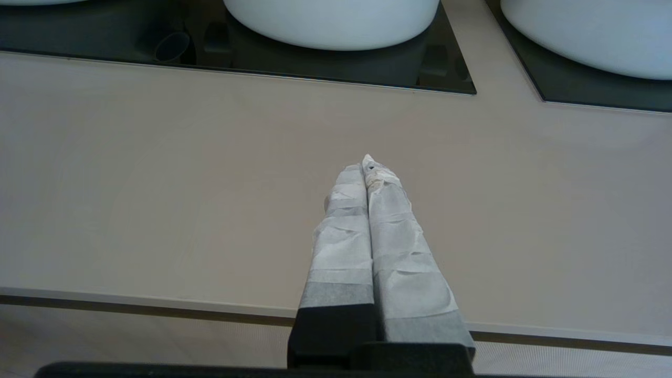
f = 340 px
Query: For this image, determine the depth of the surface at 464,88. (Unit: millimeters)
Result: 396 mm
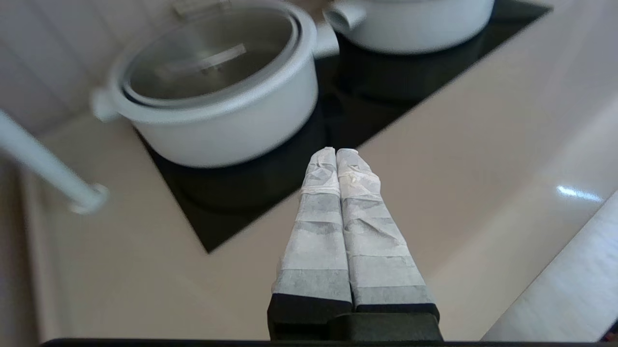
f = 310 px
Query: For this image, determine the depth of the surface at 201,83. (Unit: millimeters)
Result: 631 mm
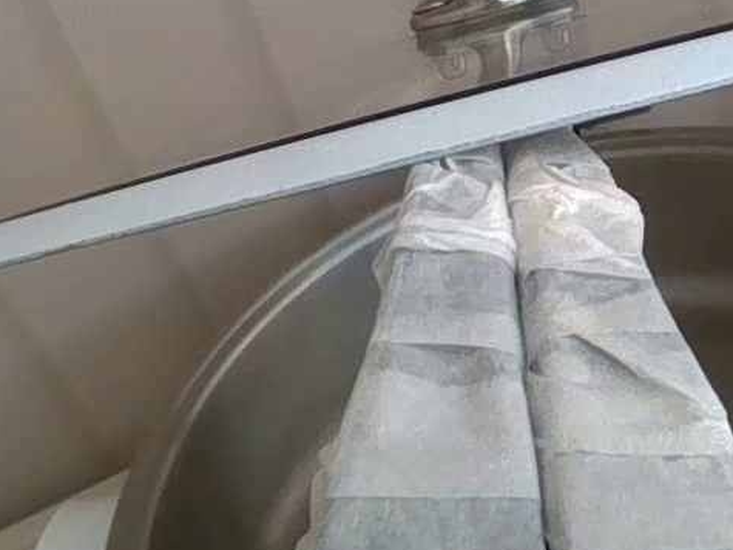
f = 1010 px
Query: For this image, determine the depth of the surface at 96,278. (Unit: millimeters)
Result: 488 mm
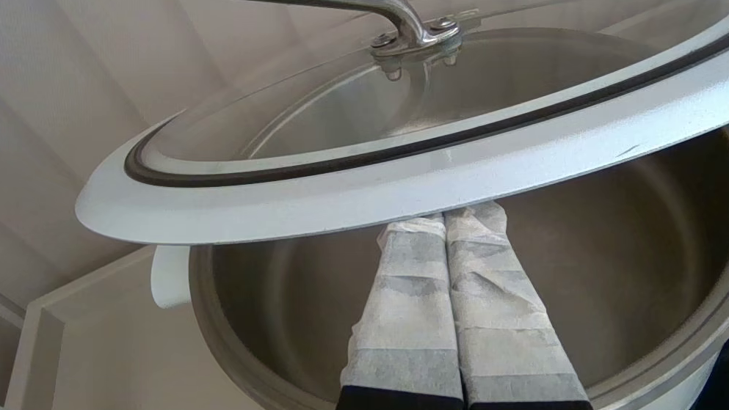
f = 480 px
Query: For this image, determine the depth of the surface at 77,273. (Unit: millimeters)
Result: 493 mm
